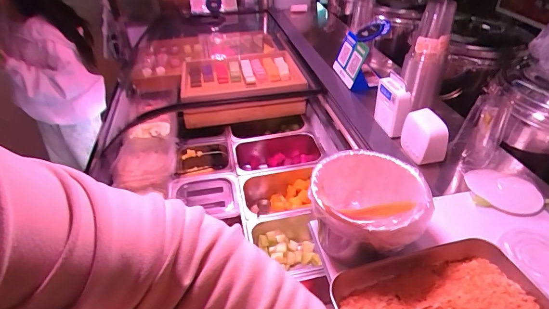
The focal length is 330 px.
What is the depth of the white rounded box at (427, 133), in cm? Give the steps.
Endpoints: (424, 108), (424, 164)
Physical size ≈ 11.6 cm
Size in pixels = 164 − 108 = 56 px
Distance from the camera = focal length × physical size ÷ size in pixels = 330 × 11.6 ÷ 56 = 68.4 cm
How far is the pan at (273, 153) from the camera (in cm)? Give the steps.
Endpoints: (235, 159), (317, 146)
Physical size ≈ 25.5 cm
Size in pixels = √((317 − 235)² + (159 − 146)²) = 83 px
Distance from the camera = focal length × physical size ÷ size in pixels = 330 × 25.5 ÷ 83 = 101.4 cm
